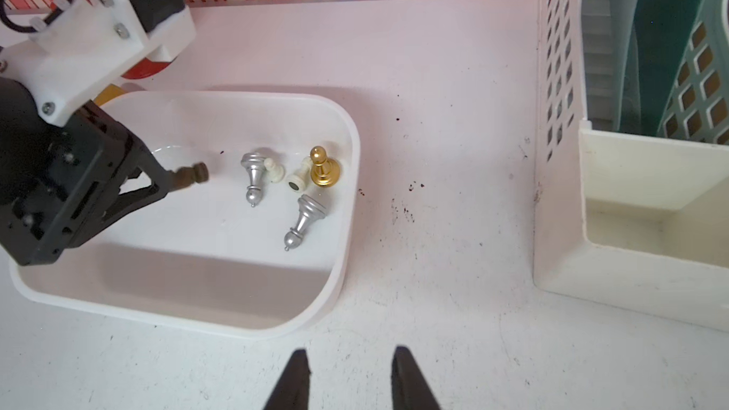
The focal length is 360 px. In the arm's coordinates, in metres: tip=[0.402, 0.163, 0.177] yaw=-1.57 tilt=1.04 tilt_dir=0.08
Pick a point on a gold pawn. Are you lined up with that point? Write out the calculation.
Gold pawn: pixel (325, 172)
Where the gripper would land if lowered straight down: (388, 390)
Offset right in the image: about -0.047 m
Offset up in the image: about 0.150 m
Image right, in the arm's axes = (cos(yaw), sin(yaw)) = (cos(-1.57), sin(-1.57)) = (0.001, -1.000)
Image up, in the arm's axes = (-sin(yaw), cos(yaw)) = (1.000, 0.001)
Move = offset right * image right + offset up * image up = -0.047 * (0.001, -1.000) + 0.150 * (1.000, 0.001) = (0.150, 0.047) m
Goal = tip + move = (0.402, 0.163) + (0.150, 0.047) = (0.552, 0.210) m
Length of the move = sqrt(0.150^2 + 0.047^2) = 0.157 m
Lined up (within 0.02 m)? 0.157 >= 0.02, so no
